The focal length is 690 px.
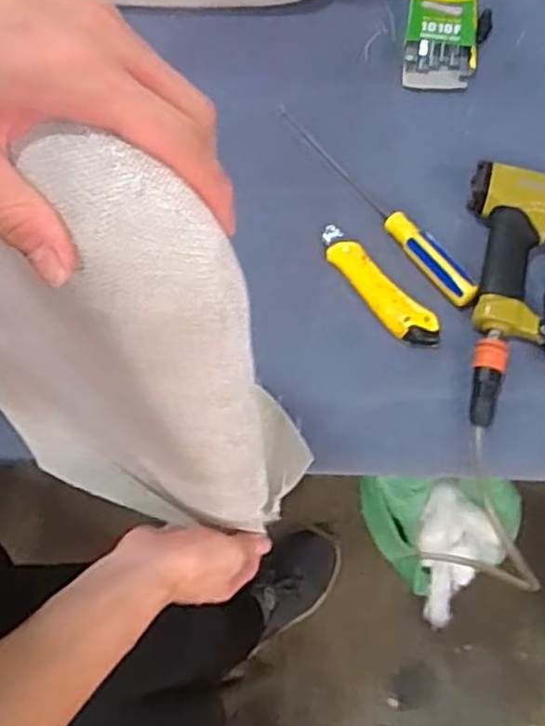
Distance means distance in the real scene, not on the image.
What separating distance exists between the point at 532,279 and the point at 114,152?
49.3cm

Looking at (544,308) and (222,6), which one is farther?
(222,6)

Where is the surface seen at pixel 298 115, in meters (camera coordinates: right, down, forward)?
(0.027, -0.268, 0.720)

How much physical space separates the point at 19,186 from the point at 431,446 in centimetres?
43.1

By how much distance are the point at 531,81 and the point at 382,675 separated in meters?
1.021

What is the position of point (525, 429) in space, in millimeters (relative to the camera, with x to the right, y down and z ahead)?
(223, 58, 602)

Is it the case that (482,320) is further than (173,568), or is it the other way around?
(482,320)

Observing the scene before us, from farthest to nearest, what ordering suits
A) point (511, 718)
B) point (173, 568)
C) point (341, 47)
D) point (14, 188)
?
point (511, 718) > point (341, 47) > point (173, 568) > point (14, 188)

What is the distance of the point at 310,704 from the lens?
4.198ft

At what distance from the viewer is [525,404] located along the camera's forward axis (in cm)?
60.6

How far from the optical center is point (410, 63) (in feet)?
2.401

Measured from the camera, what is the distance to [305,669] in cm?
129.8

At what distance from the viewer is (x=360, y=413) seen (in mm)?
607

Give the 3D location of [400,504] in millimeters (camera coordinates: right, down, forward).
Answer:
(137, 148, 746)

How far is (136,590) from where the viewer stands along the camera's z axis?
508 millimetres

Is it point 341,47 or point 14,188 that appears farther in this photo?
point 341,47

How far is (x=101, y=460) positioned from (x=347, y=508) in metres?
0.802

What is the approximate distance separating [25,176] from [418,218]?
48.1 centimetres

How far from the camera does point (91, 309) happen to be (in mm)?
302

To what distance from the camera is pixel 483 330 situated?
613 mm

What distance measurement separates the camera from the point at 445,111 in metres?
0.717

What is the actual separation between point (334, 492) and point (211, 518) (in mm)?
782

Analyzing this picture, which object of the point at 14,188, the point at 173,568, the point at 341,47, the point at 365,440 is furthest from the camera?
the point at 341,47
